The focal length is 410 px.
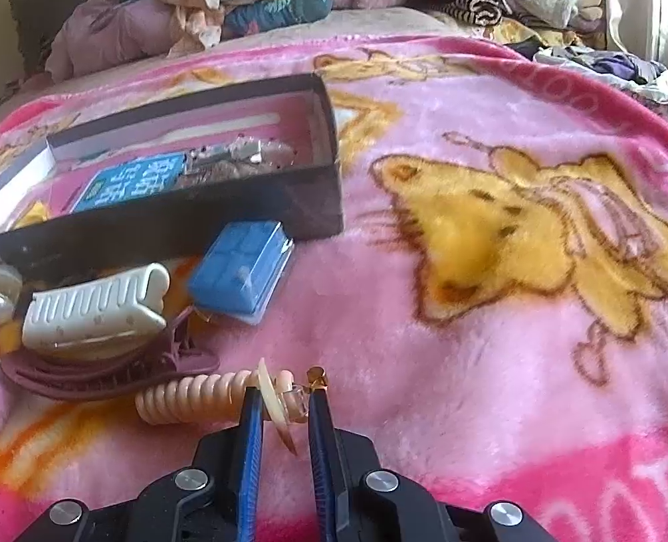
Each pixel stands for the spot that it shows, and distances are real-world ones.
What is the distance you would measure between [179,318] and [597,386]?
170 mm

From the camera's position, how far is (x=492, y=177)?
0.831 ft

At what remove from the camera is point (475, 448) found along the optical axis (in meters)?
0.11

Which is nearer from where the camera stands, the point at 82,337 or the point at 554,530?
the point at 554,530

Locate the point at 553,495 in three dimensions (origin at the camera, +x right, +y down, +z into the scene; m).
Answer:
(0.075, 0.071, 0.105)

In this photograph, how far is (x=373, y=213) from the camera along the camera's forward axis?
0.22 m

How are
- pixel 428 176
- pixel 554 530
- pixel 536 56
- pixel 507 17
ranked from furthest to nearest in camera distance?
1. pixel 507 17
2. pixel 536 56
3. pixel 428 176
4. pixel 554 530

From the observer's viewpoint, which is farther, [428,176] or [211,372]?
[428,176]

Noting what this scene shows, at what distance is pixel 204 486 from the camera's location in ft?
0.22

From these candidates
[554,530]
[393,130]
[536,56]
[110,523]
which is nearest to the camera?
[110,523]

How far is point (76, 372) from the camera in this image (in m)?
0.14

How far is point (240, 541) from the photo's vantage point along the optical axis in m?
0.06

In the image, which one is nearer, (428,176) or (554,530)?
(554,530)

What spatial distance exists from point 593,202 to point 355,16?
3.964ft

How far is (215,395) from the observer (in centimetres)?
12.5

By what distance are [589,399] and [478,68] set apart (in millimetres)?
466

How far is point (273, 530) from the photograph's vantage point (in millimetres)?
106

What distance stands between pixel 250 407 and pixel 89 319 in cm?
9.5

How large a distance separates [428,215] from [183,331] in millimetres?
135

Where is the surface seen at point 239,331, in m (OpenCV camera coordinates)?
(-0.040, 0.026, 0.171)

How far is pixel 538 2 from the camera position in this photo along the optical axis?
1.18m

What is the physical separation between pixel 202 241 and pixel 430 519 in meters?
0.17

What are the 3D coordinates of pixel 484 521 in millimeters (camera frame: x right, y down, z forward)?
(29, 45, 62)
